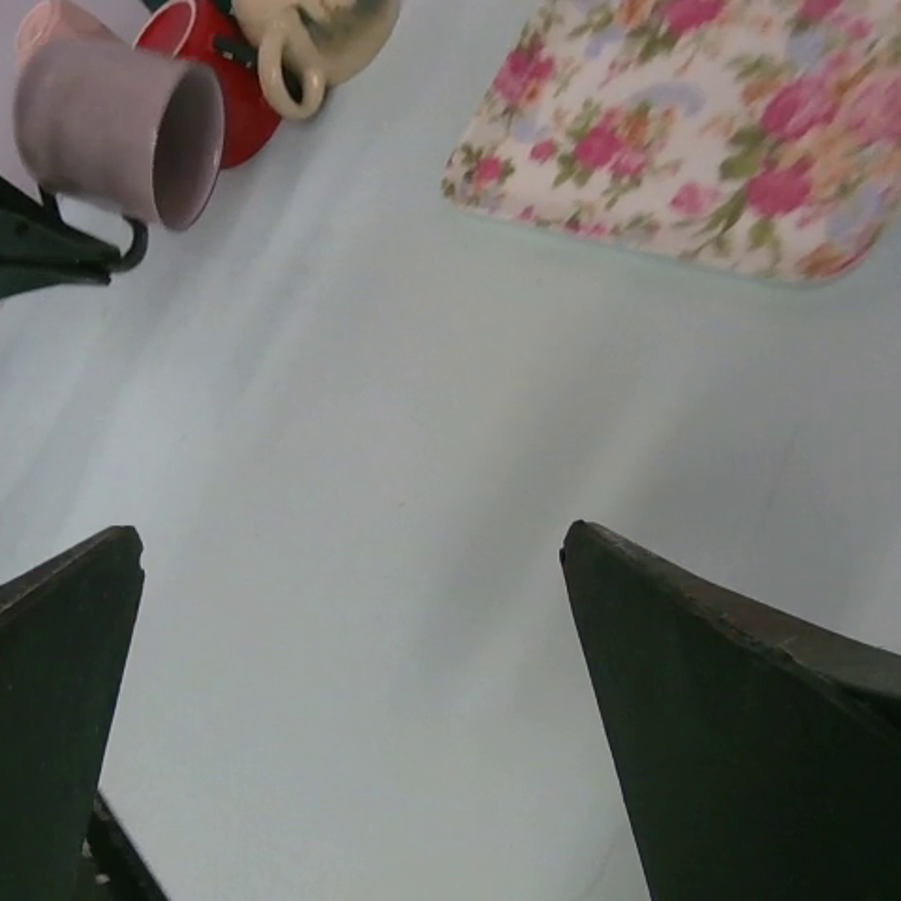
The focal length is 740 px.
How far does the TCP still need to travel forward to reach the level of the floral tray at 744,136 (centimeters)? Tell me briefly. -> The floral tray at 744,136: 23.3 centimetres.
how much further does the gripper need to advance to be level with the mug at 117,121
(in centimeters) Tell me briefly. -> I'd say 27.4 centimetres.
Left or right of the claw is the mug at 117,121? Tell me briefly. -> Left, I think.
